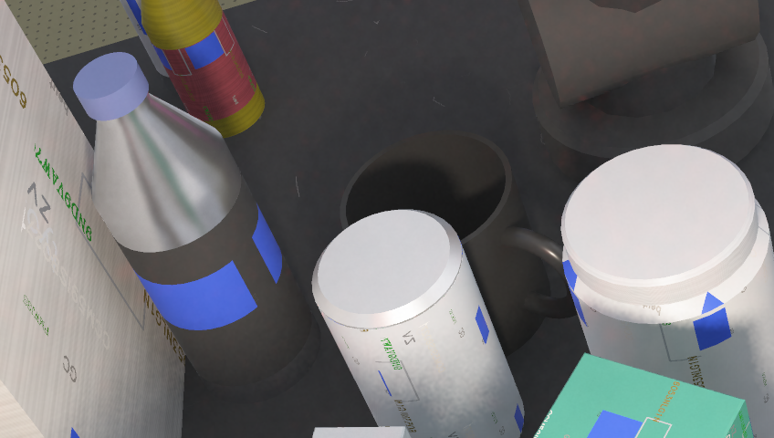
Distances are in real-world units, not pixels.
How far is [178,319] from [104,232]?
55 millimetres

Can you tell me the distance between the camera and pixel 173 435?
2.504ft

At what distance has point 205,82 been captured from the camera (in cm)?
90.0

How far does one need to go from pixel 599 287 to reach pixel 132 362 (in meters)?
0.251

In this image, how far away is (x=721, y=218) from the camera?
58.7 centimetres

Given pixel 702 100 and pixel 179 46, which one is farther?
pixel 179 46

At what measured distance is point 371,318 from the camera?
624mm

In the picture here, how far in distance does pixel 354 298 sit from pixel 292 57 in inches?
14.25

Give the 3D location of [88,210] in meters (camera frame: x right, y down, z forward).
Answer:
(-0.141, -0.004, 0.726)

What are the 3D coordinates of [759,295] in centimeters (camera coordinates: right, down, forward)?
(14.5, 3.0, 59.7)

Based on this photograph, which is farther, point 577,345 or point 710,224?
point 577,345

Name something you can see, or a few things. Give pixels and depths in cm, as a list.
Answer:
- can (416, 328): 62.7 cm
- bottle (195, 237): 69.5 cm

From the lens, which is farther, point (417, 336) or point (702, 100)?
point (702, 100)

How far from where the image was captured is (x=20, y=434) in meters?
0.612

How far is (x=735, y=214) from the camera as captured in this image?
586 mm

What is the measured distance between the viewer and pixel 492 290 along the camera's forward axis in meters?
0.718

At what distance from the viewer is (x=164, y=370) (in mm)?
774

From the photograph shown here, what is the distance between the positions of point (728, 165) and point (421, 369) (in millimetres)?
152
